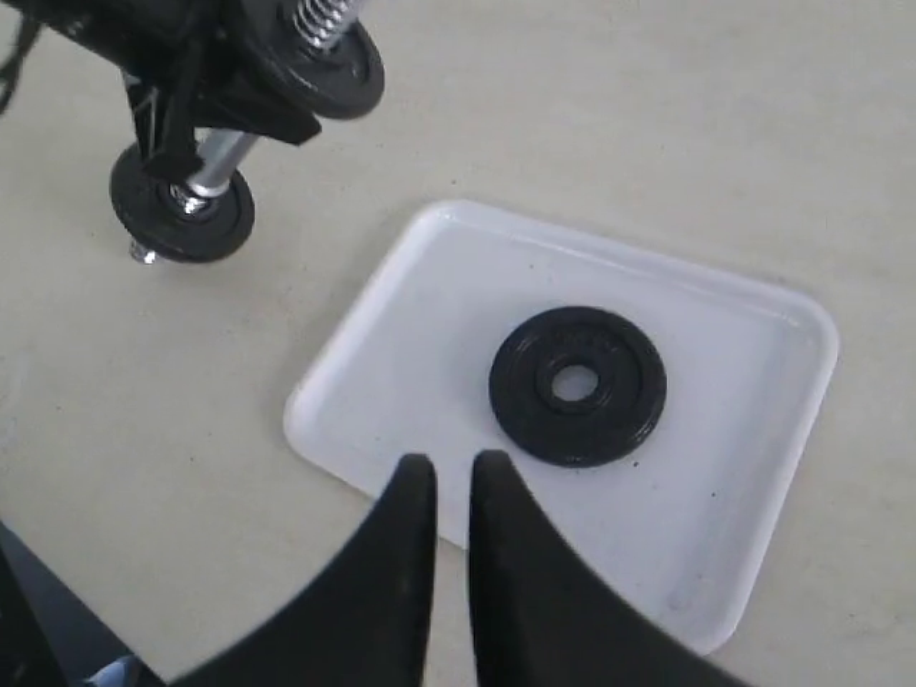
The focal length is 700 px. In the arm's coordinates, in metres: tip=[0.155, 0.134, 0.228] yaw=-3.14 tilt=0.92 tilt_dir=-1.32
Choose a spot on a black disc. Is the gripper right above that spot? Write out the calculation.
Black disc: at (590, 428)
Spot straight below the gripper: (601, 641)
Gap right in the image ~ 0.005 m
Gap up in the image ~ 0.096 m
Image right, in the arm's axes = (cos(yaw), sin(yaw)) = (cos(-3.14), sin(-3.14)) = (-1.000, -0.002)
Image up, in the arm's axes = (-sin(yaw), cos(yaw)) = (0.002, -1.000)
Move = gap right * image right + gap up * image up = 0.005 * (-1.000, -0.002) + 0.096 * (0.002, -1.000) = (-0.005, -0.096) m
Goal = tip + move = (0.155, 0.134) + (-0.005, -0.096) = (0.150, 0.038) m
Length of the move = sqrt((-0.005)**2 + (-0.096)**2) = 0.096 m
Lined up (within 0.02 m)? 0.096 >= 0.02, so no
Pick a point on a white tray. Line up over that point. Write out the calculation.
White tray: at (673, 523)
Spot straight below the gripper: (601, 641)
Gap right in the image ~ 0.039 m
Gap up in the image ~ 0.050 m
Image right, in the arm's axes = (cos(yaw), sin(yaw)) = (cos(-3.14), sin(-3.14)) = (-1.000, -0.002)
Image up, in the arm's axes = (-sin(yaw), cos(yaw)) = (0.002, -1.000)
Move = gap right * image right + gap up * image up = 0.039 * (-1.000, -0.002) + 0.050 * (0.002, -1.000) = (-0.039, -0.050) m
Goal = tip + move = (0.155, 0.134) + (-0.039, -0.050) = (0.116, 0.084) m
Length of the move = sqrt((-0.039)**2 + (-0.050)**2) = 0.063 m
Lined up already (within 0.02 m)? 0.063 >= 0.02, so no
